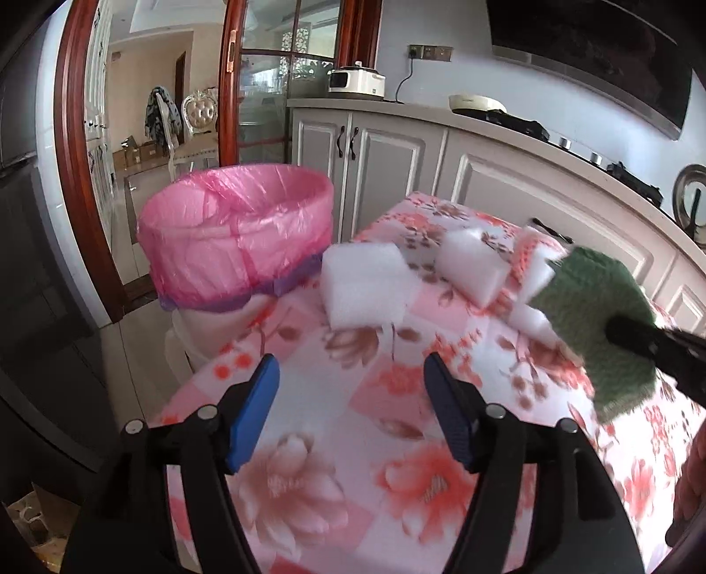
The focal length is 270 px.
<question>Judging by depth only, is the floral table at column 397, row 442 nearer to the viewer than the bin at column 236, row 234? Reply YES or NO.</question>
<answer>YES</answer>
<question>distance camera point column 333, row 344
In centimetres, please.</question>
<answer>Close to 21.8 centimetres.</answer>
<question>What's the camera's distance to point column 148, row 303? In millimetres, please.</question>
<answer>That's 1018 millimetres.</answer>
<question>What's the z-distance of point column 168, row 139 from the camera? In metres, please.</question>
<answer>1.663 metres or so.</answer>
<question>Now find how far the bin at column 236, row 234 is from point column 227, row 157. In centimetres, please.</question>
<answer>Somewhere around 113.3 centimetres.</answer>
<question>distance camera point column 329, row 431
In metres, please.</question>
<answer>I'd estimate 0.159 metres.</answer>
